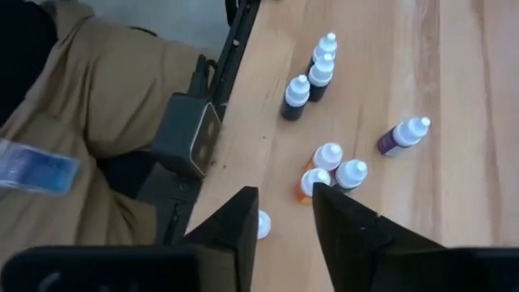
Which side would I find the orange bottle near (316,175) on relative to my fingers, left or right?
right

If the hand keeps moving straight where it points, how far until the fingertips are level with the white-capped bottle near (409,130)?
7.9 cm

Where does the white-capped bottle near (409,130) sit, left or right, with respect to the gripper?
right

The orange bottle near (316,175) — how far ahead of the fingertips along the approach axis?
4.9 cm

